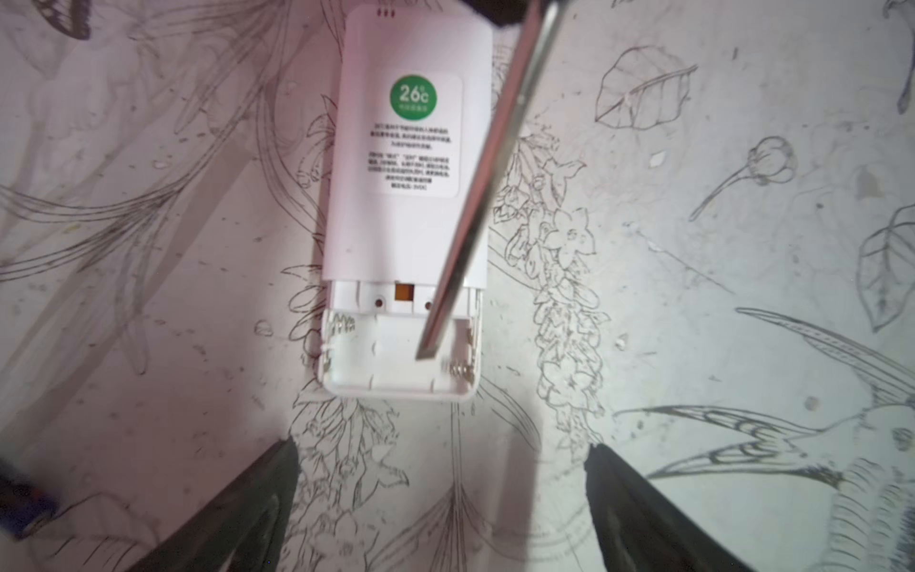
[INFO] camera depth of the green sticker near (414, 98): 0.11 meters
